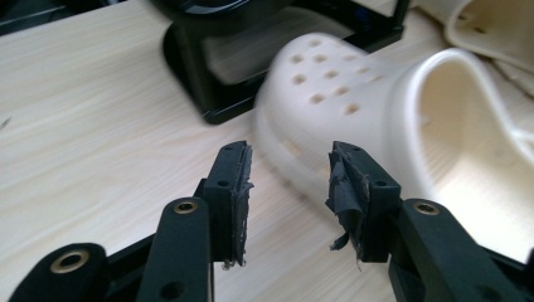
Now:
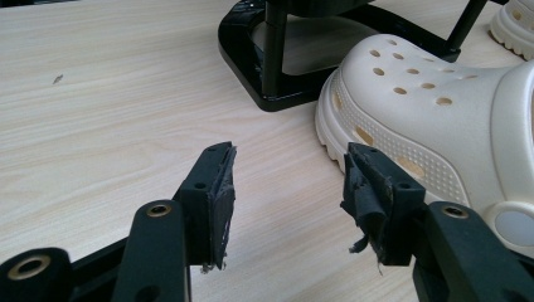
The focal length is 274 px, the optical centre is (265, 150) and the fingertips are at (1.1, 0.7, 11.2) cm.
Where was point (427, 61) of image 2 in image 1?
[345, 60]
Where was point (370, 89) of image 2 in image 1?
[289, 101]
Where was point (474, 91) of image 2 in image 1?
[375, 96]
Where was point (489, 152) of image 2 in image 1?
[387, 160]
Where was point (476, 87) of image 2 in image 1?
[377, 92]
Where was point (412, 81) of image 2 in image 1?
[328, 87]
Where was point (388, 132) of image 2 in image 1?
[312, 141]
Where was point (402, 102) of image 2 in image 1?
[316, 113]
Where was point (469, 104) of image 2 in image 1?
[370, 111]
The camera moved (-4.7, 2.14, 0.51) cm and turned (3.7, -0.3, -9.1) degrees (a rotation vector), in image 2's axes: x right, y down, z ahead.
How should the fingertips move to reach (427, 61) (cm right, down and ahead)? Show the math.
In image 1: (345, 60)
Lens distortion: small
Without the rotation = (345, 60) rotated by (-3.7, 0.3, 9.1) degrees = (357, 93)
Parallax in x = 357 - 427 = -70 px
Pixels from centre = 357 - 265 = 92 px
Depth = (focal length * move right - pixels from centre * move ahead) / parallax = (274 * (-4.7) - 92 * 0.51) / (-70) = (-1287.8 - 46.92) / (-70) = -1334.72 / (-70) = 19.1 cm
Right of the camera = (x - centre x) * depth / focal length = (427 - 265) * 19.1 / 274 = 11.3 cm
Down from the camera = (y - centre y) * depth / focal length = (61 - 150) * 19.1 / 274 = -6.2 cm
From the fingertips = (right, down, depth) - fingertips = (11.3, -6.2, 19.1) - (1.1, 0.7, 11.2) = (10.2, -6.9, 7.9) cm
Would closing now pinch that exact spot? no
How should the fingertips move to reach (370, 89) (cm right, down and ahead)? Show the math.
In image 1: (289, 101)
Lens distortion: small
Without the rotation = (289, 101) rotated by (-3.7, 0.3, 9.1) degrees = (296, 123)
Parallax in x = 296 - 370 = -74 px
Pixels from centre = 296 - 265 = 31 px
Depth = (focal length * move right - pixels from centre * move ahead) / parallax = (274 * (-4.7) - 31 * 0.51) / (-74) = (-1287.8 - 15.81) / (-74) = -1303.61 / (-74) = 17.6 cm
Right of the camera = (x - centre x) * depth / focal length = (370 - 265) * 17.6 / 274 = 6.7 cm
Down from the camera = (y - centre y) * depth / focal length = (89 - 150) * 17.6 / 274 = -3.9 cm
From the fingertips = (right, down, depth) - fingertips = (6.7, -3.9, 17.6) - (1.1, 0.7, 11.2) = (5.6, -4.6, 6.4) cm
Would closing now pinch that exact spot? no
